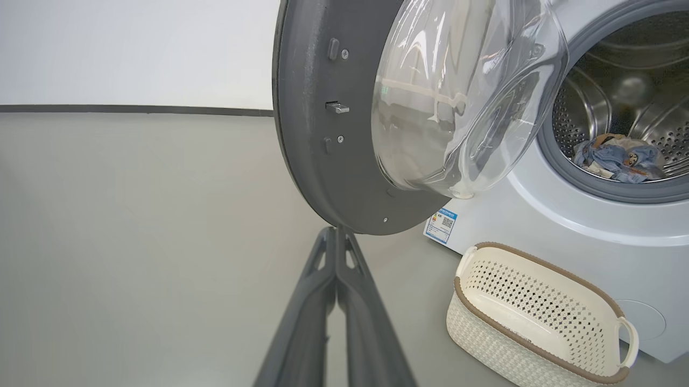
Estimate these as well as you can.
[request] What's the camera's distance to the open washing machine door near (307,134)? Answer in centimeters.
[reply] Approx. 21.7 cm.
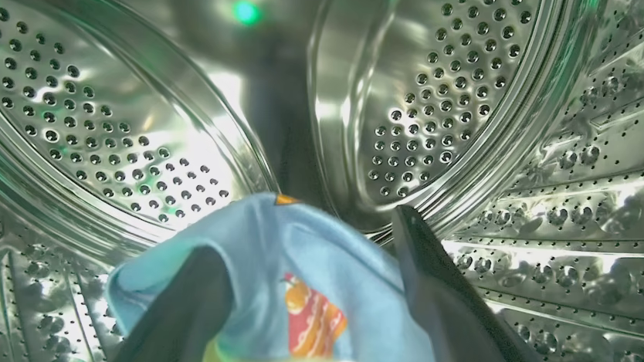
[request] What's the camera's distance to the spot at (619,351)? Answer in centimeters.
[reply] Approx. 20.5 cm.
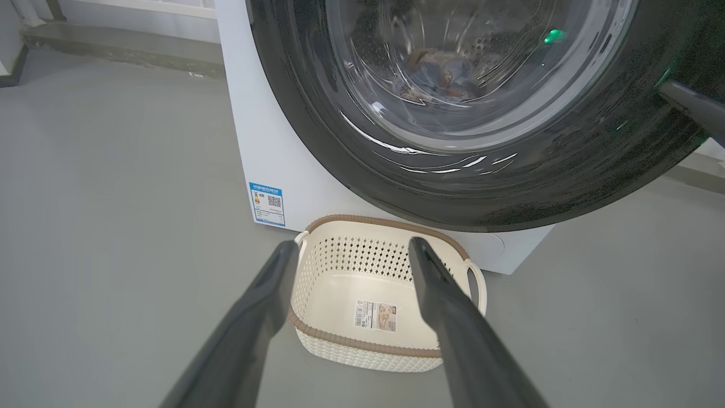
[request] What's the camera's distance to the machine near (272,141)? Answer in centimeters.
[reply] Approx. 44.5 cm.
